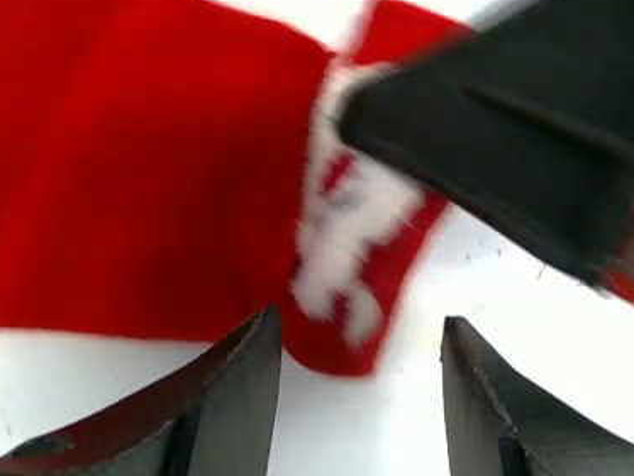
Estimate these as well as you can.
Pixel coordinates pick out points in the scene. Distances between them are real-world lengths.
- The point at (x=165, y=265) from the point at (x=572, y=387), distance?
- ~163mm
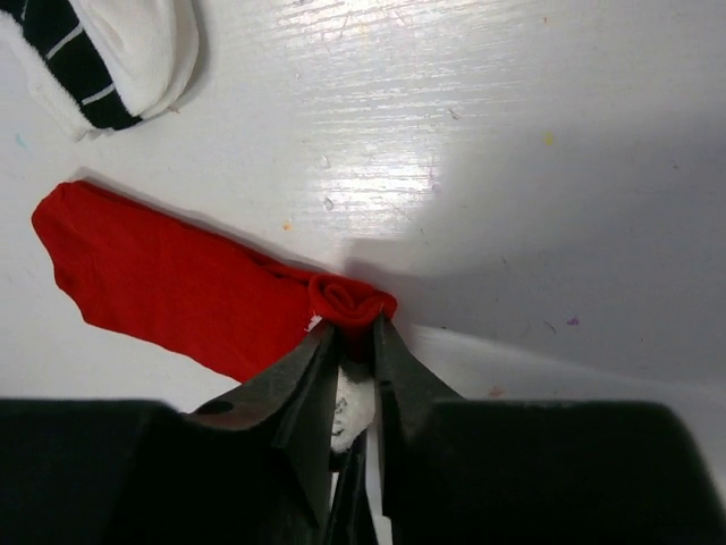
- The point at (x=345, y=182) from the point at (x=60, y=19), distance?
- ~105mm
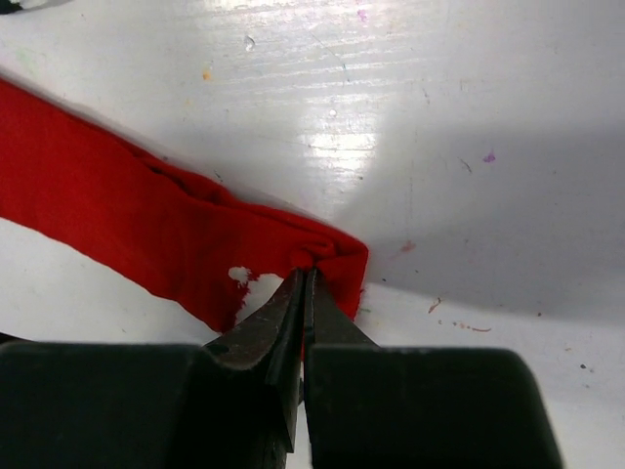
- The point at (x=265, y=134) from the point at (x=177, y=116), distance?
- ~38mm
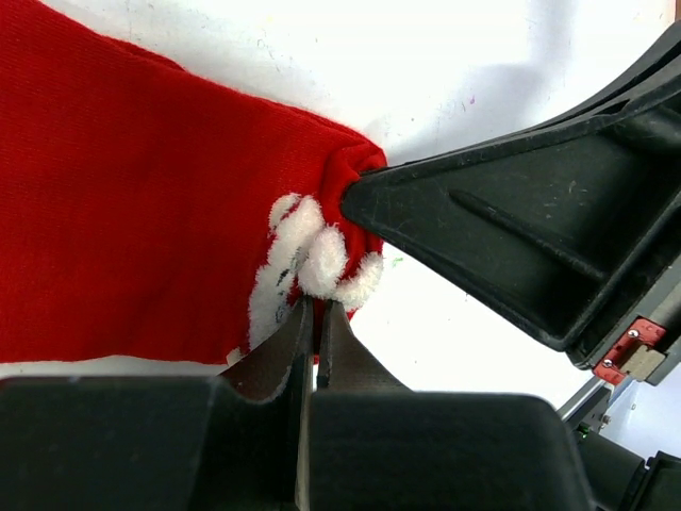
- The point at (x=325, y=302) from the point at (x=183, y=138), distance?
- ~66mm
